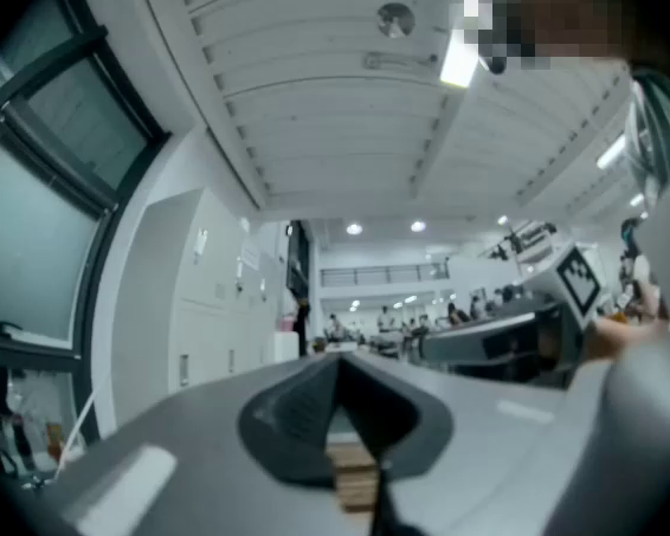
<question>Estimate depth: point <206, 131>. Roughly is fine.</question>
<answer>About 1.00 m</answer>
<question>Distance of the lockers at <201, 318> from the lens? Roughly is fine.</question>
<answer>About 0.55 m</answer>
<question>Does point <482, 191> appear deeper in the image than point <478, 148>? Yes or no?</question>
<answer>Yes</answer>
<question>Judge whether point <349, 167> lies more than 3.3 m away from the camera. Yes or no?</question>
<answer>No</answer>
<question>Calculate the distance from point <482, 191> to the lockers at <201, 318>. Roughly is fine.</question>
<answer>About 3.14 m</answer>
